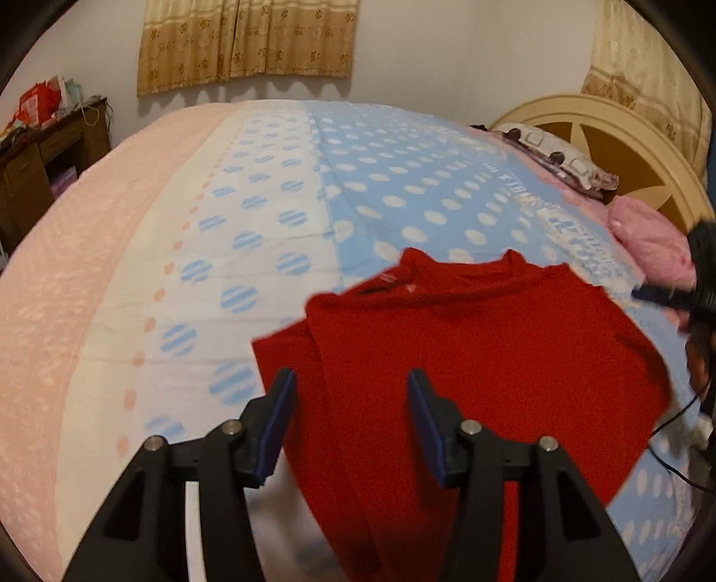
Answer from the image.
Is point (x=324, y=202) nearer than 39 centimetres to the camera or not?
Yes.

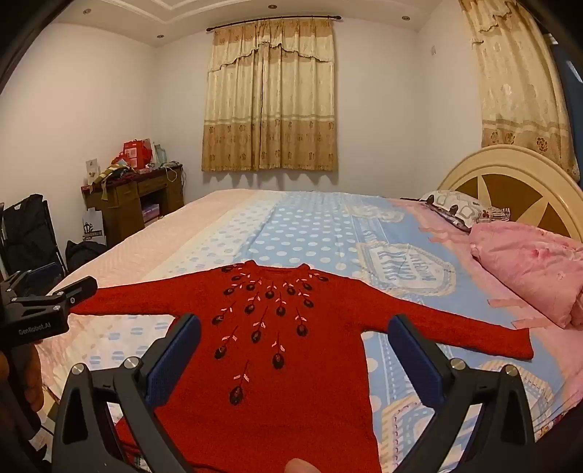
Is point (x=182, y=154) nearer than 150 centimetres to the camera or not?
No.

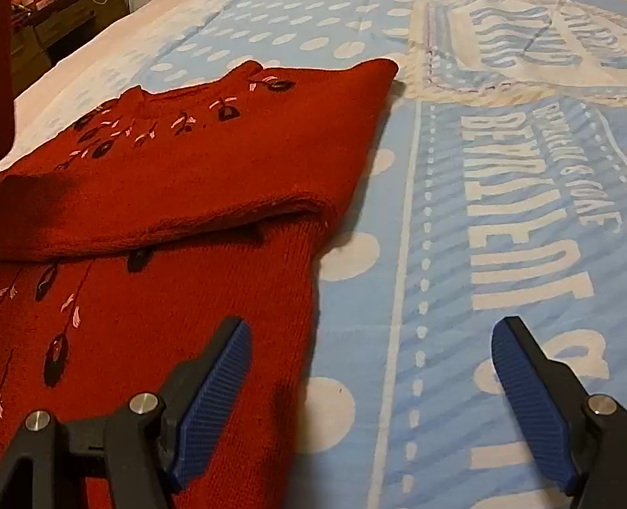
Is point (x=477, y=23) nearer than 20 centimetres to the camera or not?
No.

